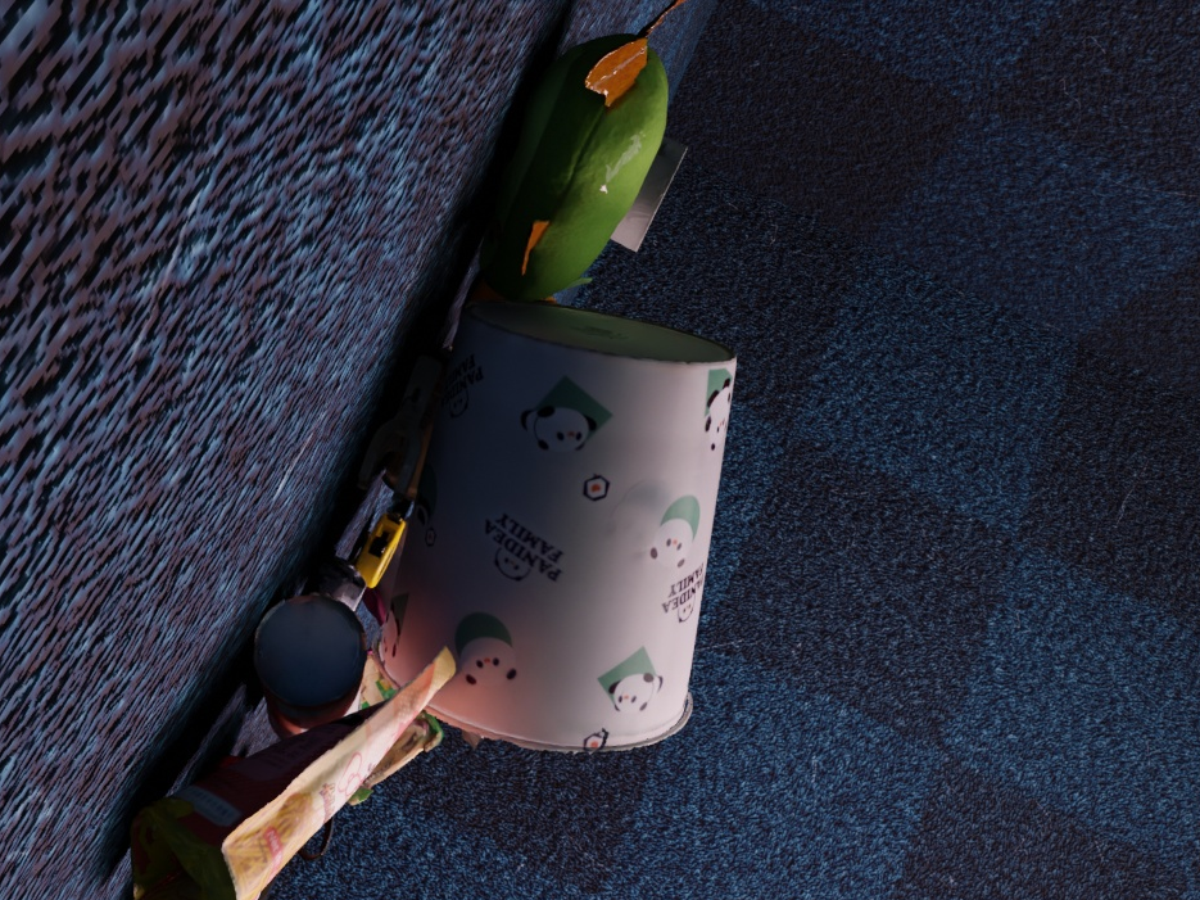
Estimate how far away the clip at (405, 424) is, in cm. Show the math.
Edges: (421, 356), (368, 486)
True span across the line of sight ~ 9.7 cm
Span in pixels = sqrt((421 - 368)**2 + (486 - 356)**2) = 140 px
Focal length ~ 1180 px
Depth = focal length * true span / span in pixels = 1180 * 9.7 / 140 = 81.8 cm
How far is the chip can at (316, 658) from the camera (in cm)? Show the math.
Edges: (303, 595), (303, 731)
True span across the line of sight ~ 9.2 cm
Span in pixels = 731 - 595 = 136 px
Depth = focal length * true span / span in pixels = 1180 * 9.2 / 136 = 79.8 cm
